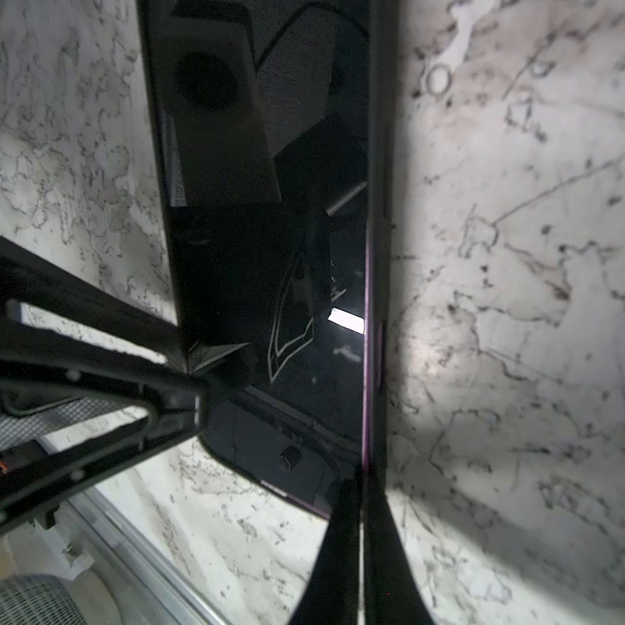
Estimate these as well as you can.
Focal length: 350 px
Q1. At what distance from the camera does the phone case @ (x=379, y=216) appear in cm?
A1. 8.3 cm.

Q2. Lateral shift needed to align the end effector with the phone case @ (x=379, y=216) in cm?
A2. 0.5 cm to the right.

Q3. In its own camera frame, must the tool tip rise or drop to point straight at the phone case @ (x=379, y=216)?
A3. Up.

